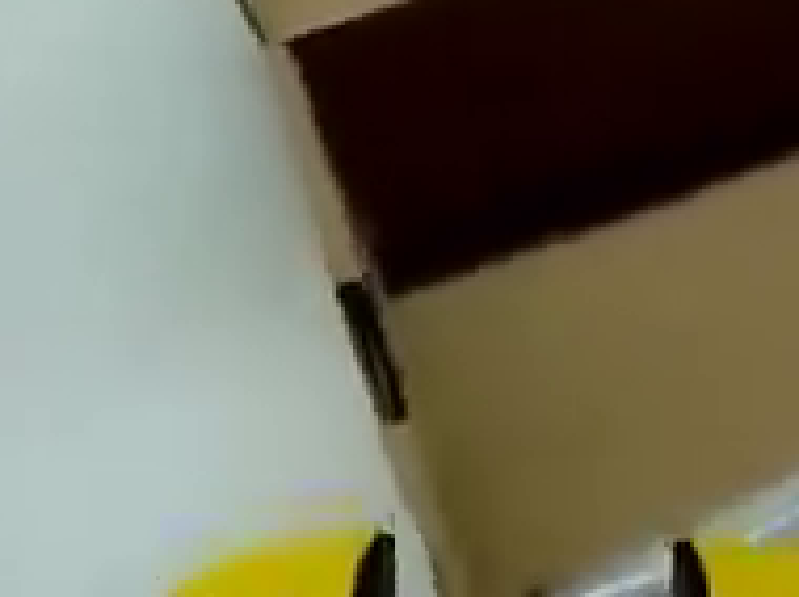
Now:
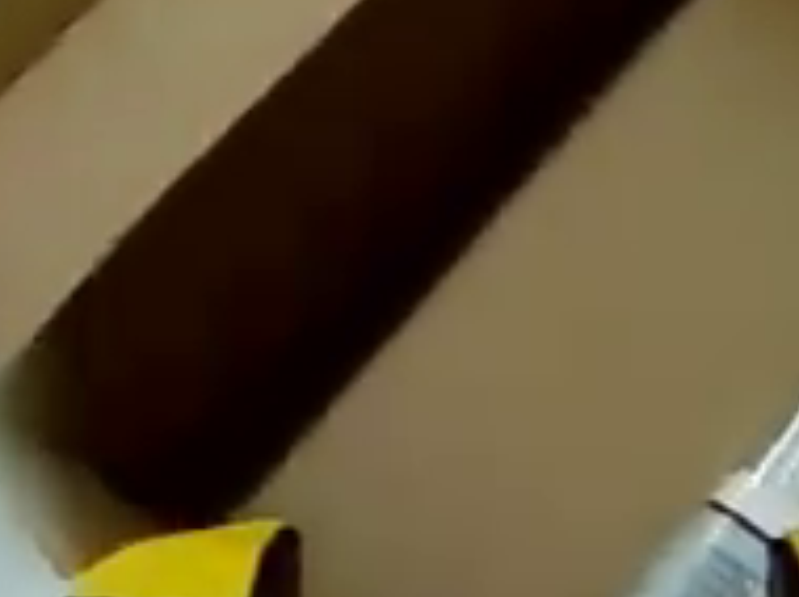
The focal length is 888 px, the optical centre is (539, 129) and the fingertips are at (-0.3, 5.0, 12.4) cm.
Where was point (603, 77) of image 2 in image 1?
out of view
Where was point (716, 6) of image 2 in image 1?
out of view
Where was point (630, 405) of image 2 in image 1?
[797, 367]
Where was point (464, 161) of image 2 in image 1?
[742, 117]
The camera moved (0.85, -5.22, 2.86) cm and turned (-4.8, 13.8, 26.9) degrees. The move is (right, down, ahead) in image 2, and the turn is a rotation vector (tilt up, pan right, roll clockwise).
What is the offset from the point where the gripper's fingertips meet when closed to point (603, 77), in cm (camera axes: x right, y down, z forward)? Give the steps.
In image 1: out of view, so can't triangulate
Estimated depth ~ 28.0 cm
Right of the camera = (x - centre x) * depth / focal length = (603 - 539) * 28.0 / 888 = 2.0 cm
Down from the camera = (y - centre y) * depth / focal length = (77 - 129) * 28.0 / 888 = -1.6 cm
Offset = (right, down, depth) - fingertips = (2.0, -1.6, 28.0) - (-0.3, 5.0, 12.4) = (2.3, -6.6, 15.6) cm
Is that point where the fingertips would close? no
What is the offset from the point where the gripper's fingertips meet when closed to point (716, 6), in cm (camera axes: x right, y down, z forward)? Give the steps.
In image 1: out of view, so can't triangulate
Estimated depth ~ 29.4 cm
Right of the camera ~ 6.0 cm
Down from the camera ~ -4.2 cm
Offset = (right, down, depth) - fingertips = (6.0, -4.2, 29.4) - (-0.3, 5.0, 12.4) = (6.3, -9.2, 17.0) cm
Is that point where the fingertips would close? no
